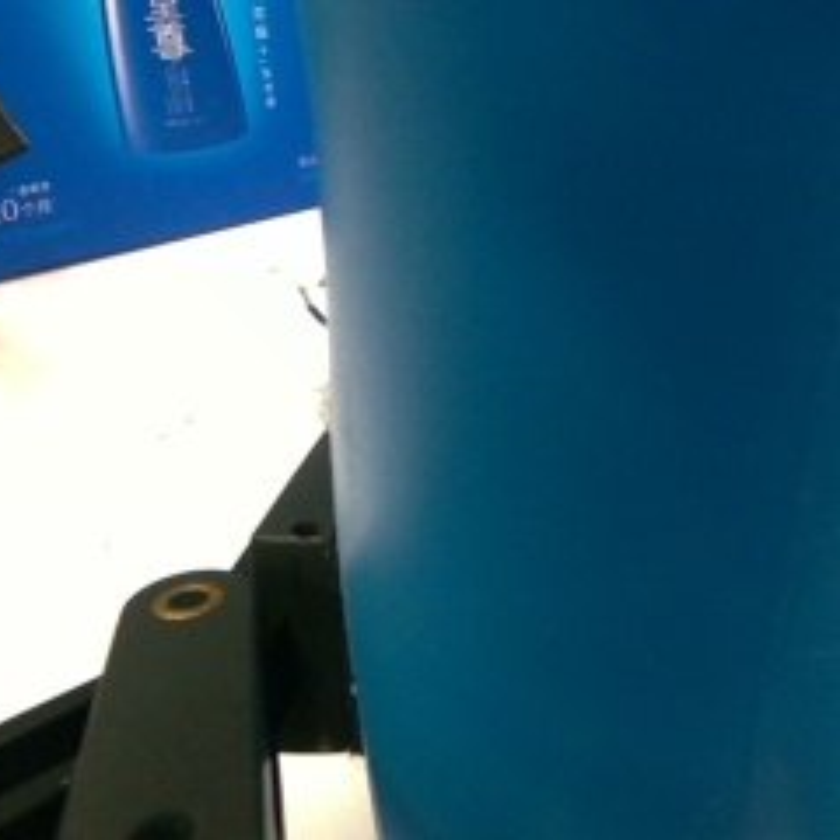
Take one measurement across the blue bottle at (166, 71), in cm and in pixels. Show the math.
True size ≈ 5.8 cm
Endpoints: (118, 80), (232, 61)
Apparent size = √((232 - 118)² + (80 - 61)²) = 116 px
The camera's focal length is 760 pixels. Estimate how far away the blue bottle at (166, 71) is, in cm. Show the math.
Depth = focal length × true size / apparent size = 760 × 5.8 / 116 = 38.0 cm
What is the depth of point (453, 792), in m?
0.062
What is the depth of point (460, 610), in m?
0.055
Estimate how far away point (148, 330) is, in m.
0.309
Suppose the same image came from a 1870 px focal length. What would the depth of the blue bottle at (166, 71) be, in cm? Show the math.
Depth = focal length × true size / apparent size = 1870 × 5.8 / 116 = 93.5 cm
